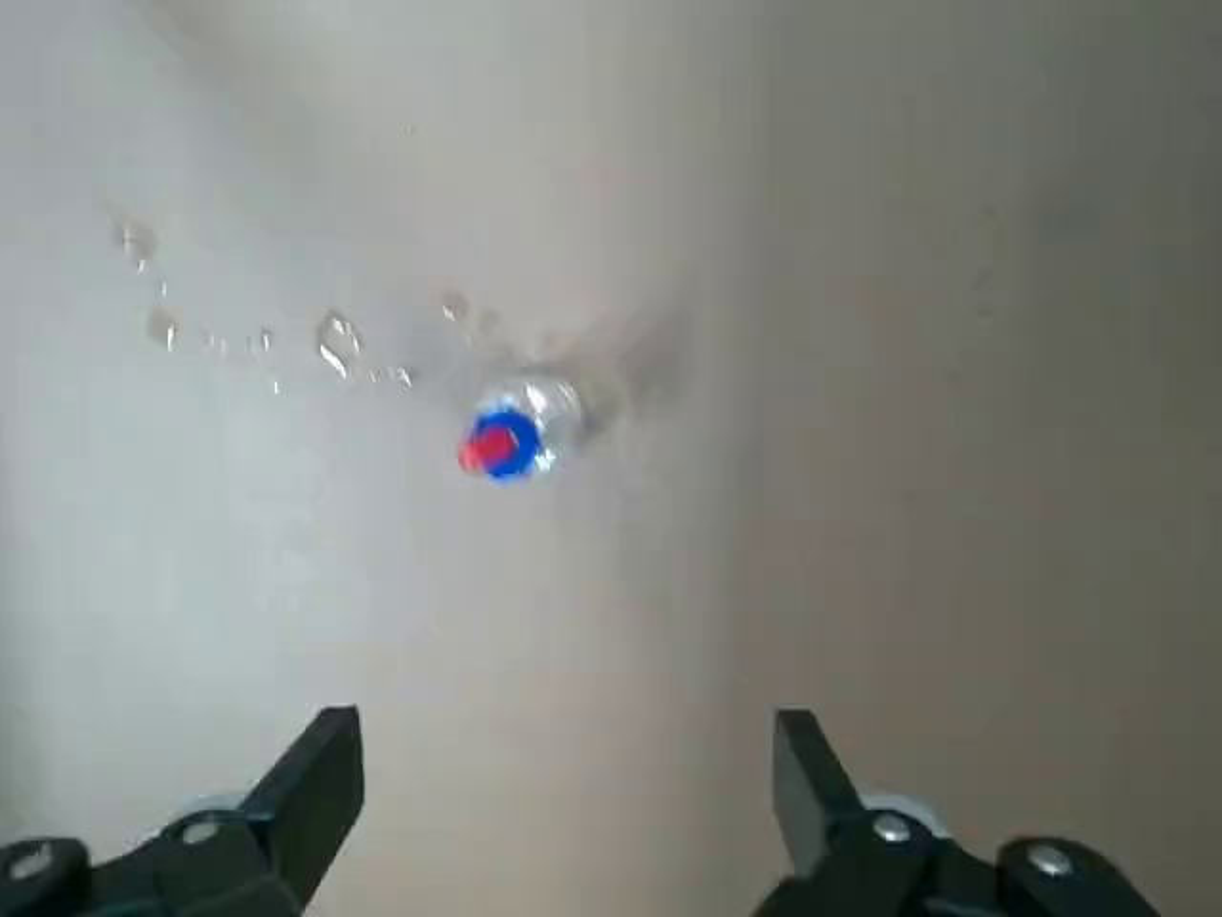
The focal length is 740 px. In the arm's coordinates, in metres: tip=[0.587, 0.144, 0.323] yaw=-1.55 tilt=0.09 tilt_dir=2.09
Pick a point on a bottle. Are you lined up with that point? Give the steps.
Bottle: pixel (531, 419)
Going straight down, the gripper lands at: (642, 468)
Offset right in the image ~ -0.052 m
Offset up in the image ~ 0.041 m
Image right, in the arm's axes = (cos(yaw), sin(yaw)) = (cos(-1.55), sin(-1.55)) = (0.021, -1.000)
Image up, in the arm's axes = (-sin(yaw), cos(yaw)) = (1.000, 0.021)
Move = offset right * image right + offset up * image up = -0.052 * (0.021, -1.000) + 0.041 * (1.000, 0.021) = (0.040, 0.053) m
New position = tip + move = (0.587, 0.144) + (0.040, 0.053) = (0.627, 0.197) m
Length of the move = sqrt(0.040**2 + 0.053**2) = 0.066 m
Lined up (within 0.02 m)? 0.066 >= 0.02, so no
